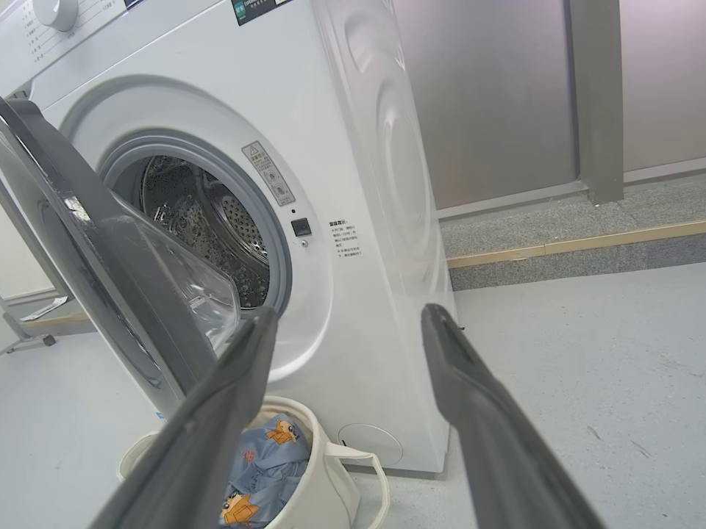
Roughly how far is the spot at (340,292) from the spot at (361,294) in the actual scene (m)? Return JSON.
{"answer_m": 0.028}
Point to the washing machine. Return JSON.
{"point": [358, 147]}
